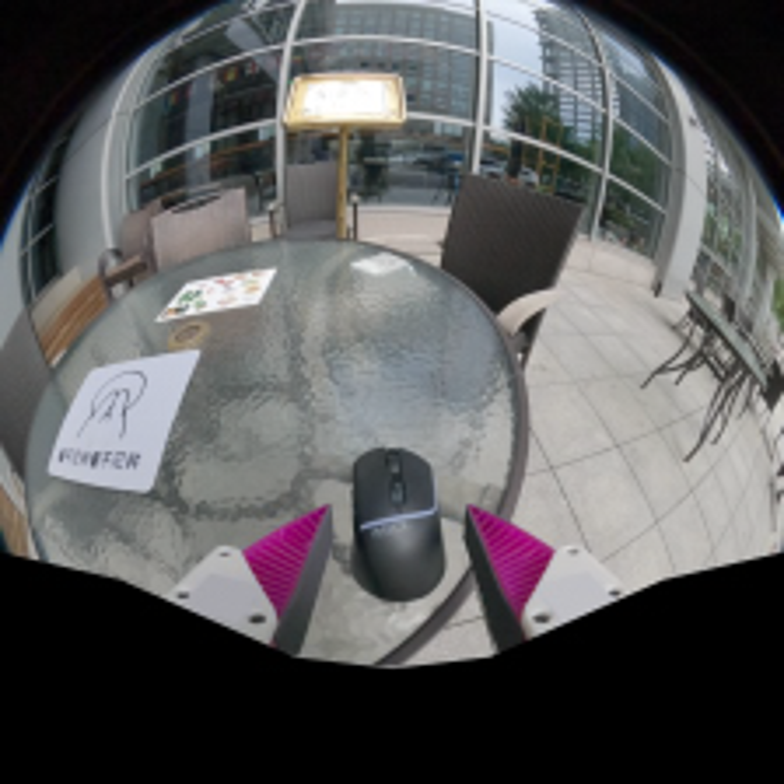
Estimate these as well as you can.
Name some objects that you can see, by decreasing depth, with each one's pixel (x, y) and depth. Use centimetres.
1. dark wicker chair: [309, 201]; 206.6 cm
2. dark wicker chair: [201, 225]; 104.0 cm
3. dark wicker chair: [505, 243]; 96.3 cm
4. small white paper: [383, 264]; 55.7 cm
5. colorful sticker sheet: [243, 288]; 47.9 cm
6. brown tape roll: [190, 334]; 37.5 cm
7. dark metal outdoor table: [351, 348]; 36.1 cm
8. black computer mouse: [397, 512]; 17.7 cm

